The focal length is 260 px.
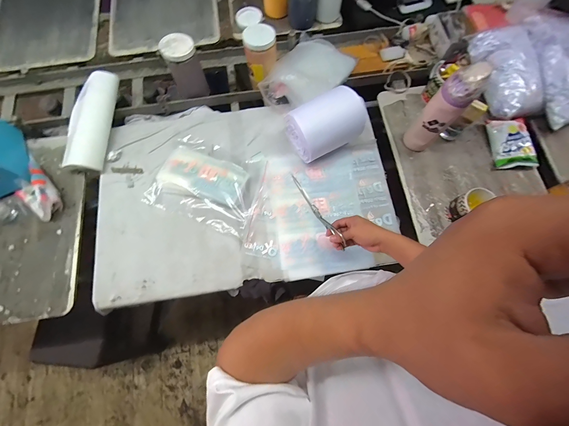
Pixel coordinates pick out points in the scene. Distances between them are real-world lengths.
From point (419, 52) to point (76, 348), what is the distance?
1.601 meters

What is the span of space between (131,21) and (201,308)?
4.393 ft

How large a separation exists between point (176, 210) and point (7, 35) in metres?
0.992

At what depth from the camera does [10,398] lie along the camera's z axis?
51.34 inches

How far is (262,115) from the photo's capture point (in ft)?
2.728

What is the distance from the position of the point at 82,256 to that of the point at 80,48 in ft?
2.519

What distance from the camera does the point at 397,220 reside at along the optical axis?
73.3 centimetres

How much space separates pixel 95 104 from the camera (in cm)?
77.3

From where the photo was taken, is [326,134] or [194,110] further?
[194,110]

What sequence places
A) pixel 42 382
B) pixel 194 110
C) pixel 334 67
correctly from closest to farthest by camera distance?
1. pixel 334 67
2. pixel 194 110
3. pixel 42 382

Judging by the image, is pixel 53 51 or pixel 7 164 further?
pixel 53 51

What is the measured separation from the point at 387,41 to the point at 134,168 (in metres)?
0.965

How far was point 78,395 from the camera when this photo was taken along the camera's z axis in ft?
4.300

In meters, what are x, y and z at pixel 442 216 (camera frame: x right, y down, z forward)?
(0.455, 0.011, 0.733)

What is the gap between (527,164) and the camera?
2.462 feet

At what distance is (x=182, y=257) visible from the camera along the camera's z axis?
71.0 cm

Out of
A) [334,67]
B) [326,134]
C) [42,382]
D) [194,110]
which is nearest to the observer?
[326,134]

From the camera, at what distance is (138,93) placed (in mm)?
920

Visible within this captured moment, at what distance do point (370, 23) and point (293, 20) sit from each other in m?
0.290

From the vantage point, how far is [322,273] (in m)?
0.690

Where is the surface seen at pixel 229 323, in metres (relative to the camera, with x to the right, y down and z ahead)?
(-0.306, 0.618, 1.430)

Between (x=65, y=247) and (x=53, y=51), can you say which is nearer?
(x=65, y=247)

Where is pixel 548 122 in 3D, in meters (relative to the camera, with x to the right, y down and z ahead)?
(0.801, -0.274, 0.773)
